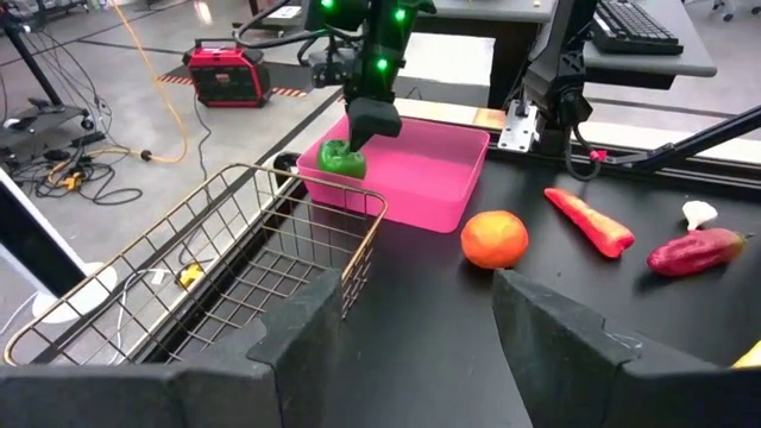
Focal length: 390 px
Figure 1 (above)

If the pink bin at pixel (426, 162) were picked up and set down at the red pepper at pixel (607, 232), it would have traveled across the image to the right.
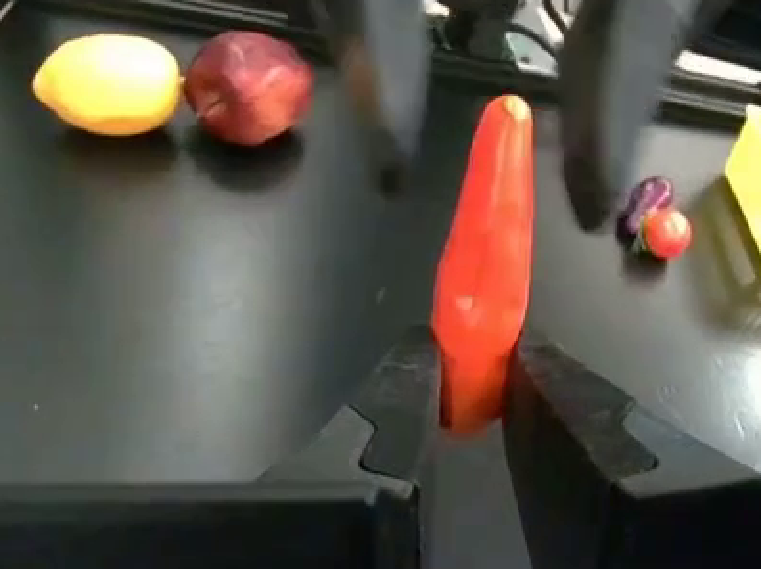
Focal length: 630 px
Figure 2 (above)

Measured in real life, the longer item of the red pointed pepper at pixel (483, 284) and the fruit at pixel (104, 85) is the fruit.
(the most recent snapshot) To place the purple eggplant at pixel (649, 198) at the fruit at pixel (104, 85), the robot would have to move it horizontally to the left in the image.
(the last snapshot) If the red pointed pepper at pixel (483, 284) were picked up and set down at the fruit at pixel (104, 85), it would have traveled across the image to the left.
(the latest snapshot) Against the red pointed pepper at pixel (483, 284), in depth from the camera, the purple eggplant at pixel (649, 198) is farther.
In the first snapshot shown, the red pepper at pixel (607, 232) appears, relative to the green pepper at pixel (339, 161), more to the right.
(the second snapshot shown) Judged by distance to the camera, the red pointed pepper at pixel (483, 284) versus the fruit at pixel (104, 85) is closer.
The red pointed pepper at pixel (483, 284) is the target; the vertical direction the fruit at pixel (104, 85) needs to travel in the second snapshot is down.
